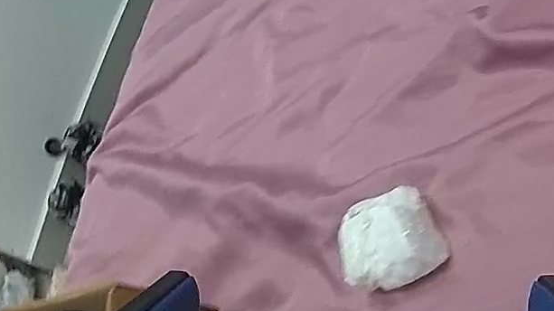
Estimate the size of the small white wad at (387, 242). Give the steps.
Actual span ≈ 4.6 cm
Endpoints: (340, 261), (436, 223)
Span in pixels = √((436 - 340)² + (261 - 223)²) = 103 px
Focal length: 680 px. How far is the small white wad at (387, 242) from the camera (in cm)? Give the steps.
Depth = focal length × actual span / span in pixels = 680 × 4.6 / 103 = 30.4 cm
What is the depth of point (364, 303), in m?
0.316
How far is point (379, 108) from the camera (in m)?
0.364
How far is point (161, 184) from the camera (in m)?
0.451
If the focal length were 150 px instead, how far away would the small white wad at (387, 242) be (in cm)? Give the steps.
Depth = focal length × actual span / span in pixels = 150 × 4.6 / 103 = 6.7 cm
